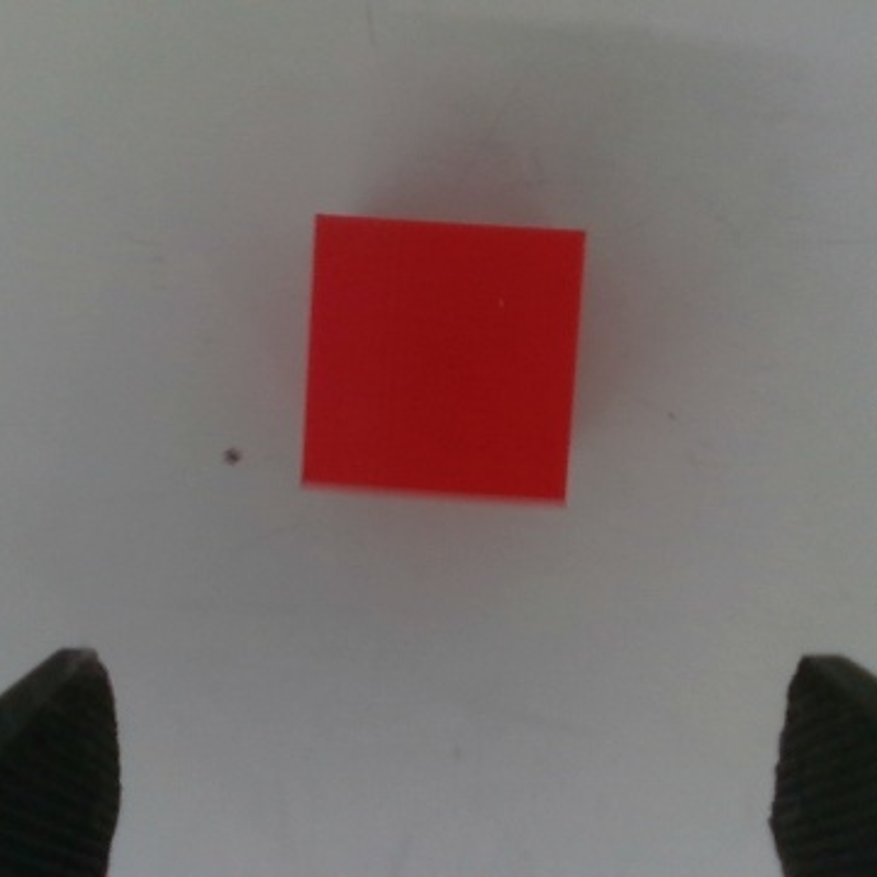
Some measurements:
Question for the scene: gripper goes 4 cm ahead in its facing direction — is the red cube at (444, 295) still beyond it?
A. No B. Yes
B
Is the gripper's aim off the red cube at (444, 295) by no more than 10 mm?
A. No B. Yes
A
